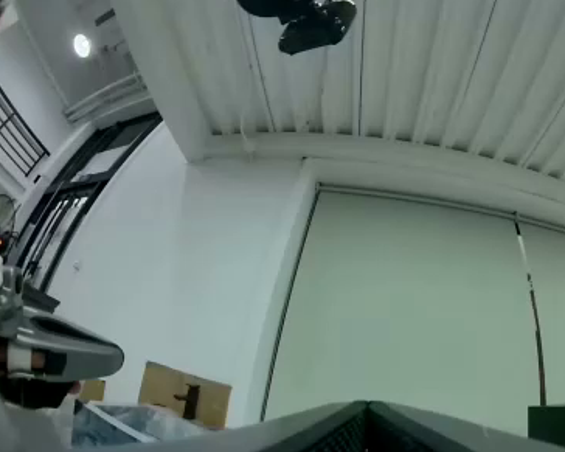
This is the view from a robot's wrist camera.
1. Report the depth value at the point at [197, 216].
roughly 1.911 metres
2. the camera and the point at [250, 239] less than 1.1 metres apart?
no
